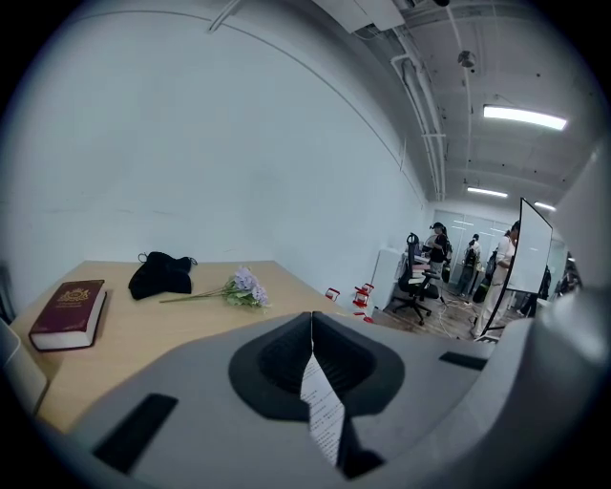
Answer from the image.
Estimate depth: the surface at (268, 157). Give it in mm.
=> 688 millimeters
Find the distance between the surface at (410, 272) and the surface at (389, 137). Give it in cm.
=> 186.8 centimeters
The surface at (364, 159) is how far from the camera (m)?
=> 1.224 meters
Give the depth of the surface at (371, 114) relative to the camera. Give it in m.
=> 1.185 meters
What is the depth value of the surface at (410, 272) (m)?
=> 1.727 meters
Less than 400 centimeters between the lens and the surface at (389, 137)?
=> Yes
